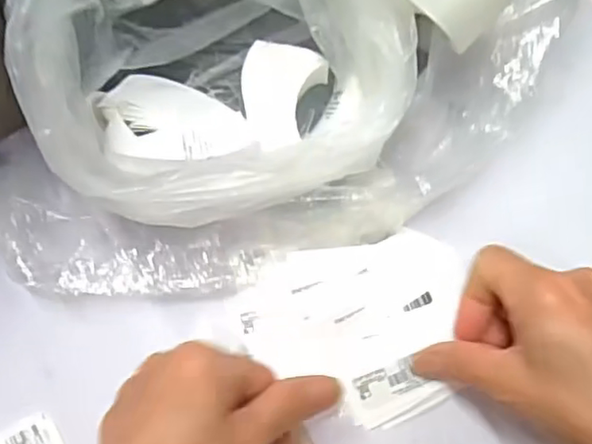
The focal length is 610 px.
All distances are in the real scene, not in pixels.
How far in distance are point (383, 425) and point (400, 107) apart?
6.24 inches

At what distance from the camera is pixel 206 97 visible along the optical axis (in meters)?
0.35

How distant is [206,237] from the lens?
13.13 inches

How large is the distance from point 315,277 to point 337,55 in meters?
0.11

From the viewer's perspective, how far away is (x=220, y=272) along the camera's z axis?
33.1 cm

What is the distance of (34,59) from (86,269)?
4.49 inches

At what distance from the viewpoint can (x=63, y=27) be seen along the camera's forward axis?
10.85 inches

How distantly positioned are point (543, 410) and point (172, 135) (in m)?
0.22

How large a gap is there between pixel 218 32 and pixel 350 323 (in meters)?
0.16

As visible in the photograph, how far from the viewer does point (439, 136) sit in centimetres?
34.7

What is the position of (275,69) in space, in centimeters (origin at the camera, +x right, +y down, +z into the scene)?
(-0.9, -7.2, 32.5)

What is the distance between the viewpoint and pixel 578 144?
0.35m

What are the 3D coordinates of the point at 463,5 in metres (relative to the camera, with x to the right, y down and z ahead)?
(0.076, -0.094, 0.298)

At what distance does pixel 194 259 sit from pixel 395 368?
0.12 m

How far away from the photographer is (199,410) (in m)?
0.23

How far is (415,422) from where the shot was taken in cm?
30.8

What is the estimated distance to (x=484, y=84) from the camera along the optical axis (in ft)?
1.13

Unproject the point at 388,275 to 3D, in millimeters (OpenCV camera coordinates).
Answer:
(50, 30, 322)
